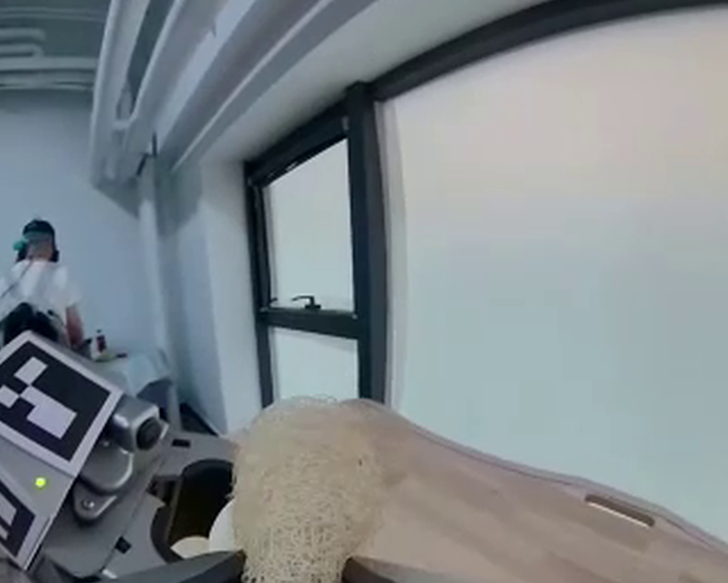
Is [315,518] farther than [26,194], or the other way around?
[26,194]

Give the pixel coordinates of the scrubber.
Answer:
[294, 522]

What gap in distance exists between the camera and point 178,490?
152mm

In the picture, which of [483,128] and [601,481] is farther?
[483,128]

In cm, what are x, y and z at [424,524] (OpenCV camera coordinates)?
(9.7, 31.8, 41.0)

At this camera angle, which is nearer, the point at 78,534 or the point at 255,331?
the point at 78,534

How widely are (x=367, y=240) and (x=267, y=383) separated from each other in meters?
1.14

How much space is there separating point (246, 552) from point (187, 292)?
2.18 m

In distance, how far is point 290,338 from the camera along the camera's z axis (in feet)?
5.71

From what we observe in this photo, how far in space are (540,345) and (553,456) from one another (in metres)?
0.31

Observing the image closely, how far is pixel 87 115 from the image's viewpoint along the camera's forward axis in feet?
6.26

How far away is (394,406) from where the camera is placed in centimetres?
128.9

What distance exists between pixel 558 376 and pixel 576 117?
25.47 inches

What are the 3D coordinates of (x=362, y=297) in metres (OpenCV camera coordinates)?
(-0.003, 0.019, 1.235)

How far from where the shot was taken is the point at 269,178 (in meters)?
1.74

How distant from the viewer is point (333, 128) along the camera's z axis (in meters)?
1.34

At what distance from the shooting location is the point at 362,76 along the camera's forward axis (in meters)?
1.14

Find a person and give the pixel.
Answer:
(32,288)

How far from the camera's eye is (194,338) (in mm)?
1961
